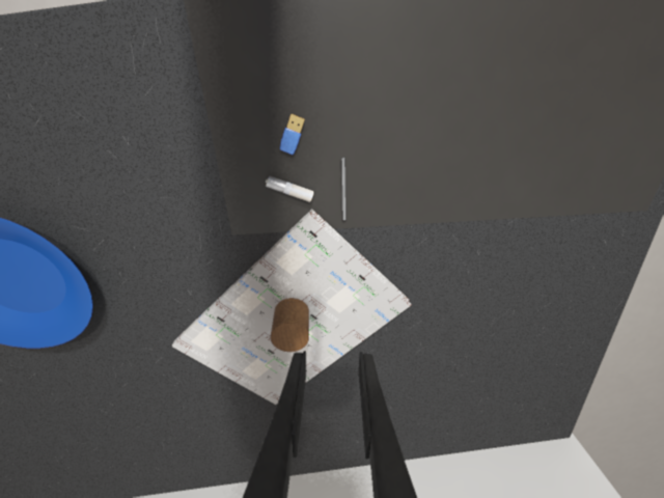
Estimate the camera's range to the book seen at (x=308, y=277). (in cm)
33.3
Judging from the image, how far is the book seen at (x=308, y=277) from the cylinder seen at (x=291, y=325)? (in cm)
5.4
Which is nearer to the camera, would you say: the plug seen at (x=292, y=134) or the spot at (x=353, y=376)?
plug seen at (x=292, y=134)
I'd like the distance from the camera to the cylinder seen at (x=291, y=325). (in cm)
30.8
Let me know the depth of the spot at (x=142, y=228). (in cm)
30.6
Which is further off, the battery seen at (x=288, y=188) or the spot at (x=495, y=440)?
spot at (x=495, y=440)
